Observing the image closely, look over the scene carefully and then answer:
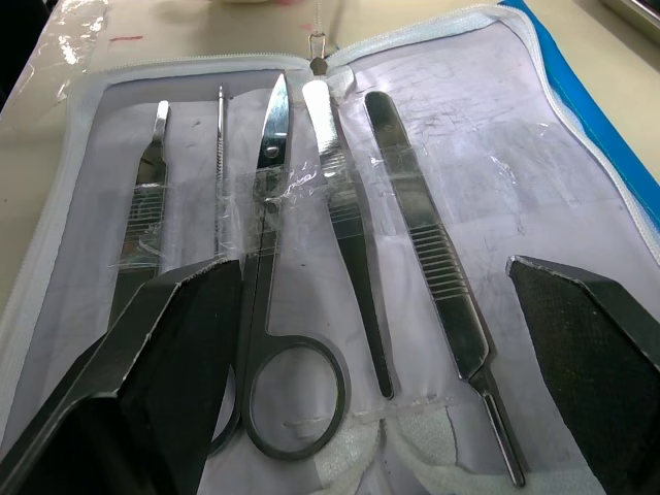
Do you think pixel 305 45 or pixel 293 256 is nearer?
pixel 293 256

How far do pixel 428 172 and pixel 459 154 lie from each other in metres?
0.013

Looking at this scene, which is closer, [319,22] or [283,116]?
[283,116]

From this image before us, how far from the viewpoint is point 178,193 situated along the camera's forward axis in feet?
0.421

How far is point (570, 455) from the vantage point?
0.079 metres

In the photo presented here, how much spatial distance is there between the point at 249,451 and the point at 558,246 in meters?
0.090

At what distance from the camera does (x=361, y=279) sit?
10.5 cm

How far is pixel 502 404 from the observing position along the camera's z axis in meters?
0.086

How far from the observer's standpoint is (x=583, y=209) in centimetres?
11.1

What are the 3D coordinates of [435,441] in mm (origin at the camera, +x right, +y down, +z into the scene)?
(21, 41, 83)

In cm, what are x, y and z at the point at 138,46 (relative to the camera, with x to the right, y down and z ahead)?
(-9.5, -9.5, 19.6)

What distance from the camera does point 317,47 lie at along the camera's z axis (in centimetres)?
17.4

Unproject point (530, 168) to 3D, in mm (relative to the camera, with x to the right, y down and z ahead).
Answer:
(59, -22, 121)

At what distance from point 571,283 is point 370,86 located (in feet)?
0.346

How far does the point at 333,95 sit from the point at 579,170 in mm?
85

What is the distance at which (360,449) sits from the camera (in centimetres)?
8.4

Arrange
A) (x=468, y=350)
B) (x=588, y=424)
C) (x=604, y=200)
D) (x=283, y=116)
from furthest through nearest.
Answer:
(x=283, y=116), (x=604, y=200), (x=468, y=350), (x=588, y=424)

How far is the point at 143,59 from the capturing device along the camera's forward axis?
0.189m

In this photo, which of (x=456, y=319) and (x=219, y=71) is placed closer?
(x=456, y=319)

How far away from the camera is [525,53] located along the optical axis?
15.3cm

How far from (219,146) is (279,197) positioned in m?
0.034

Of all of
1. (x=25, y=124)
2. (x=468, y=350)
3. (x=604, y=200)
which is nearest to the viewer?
(x=468, y=350)

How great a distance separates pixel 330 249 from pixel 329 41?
0.111m
